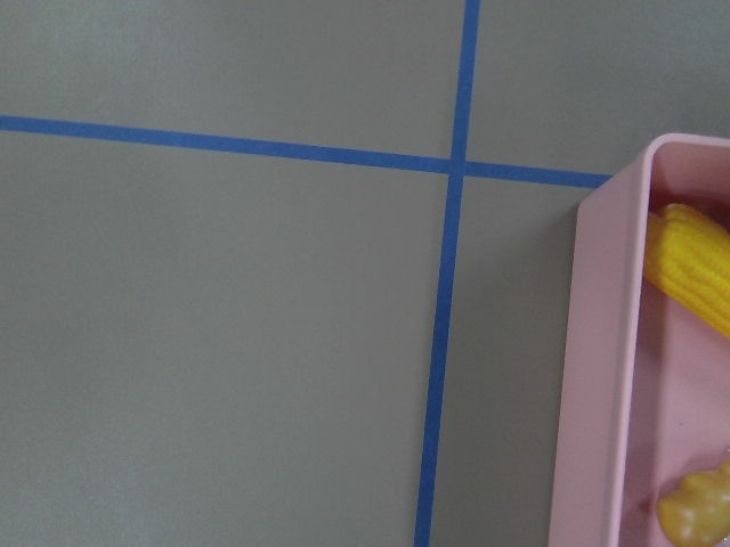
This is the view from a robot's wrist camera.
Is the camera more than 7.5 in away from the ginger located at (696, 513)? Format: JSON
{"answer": true}
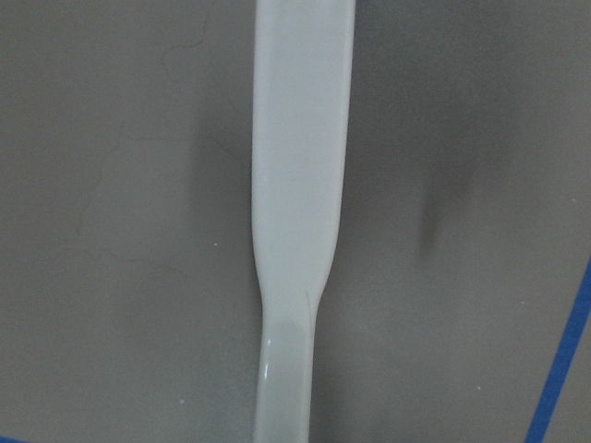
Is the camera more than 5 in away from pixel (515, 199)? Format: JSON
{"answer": true}
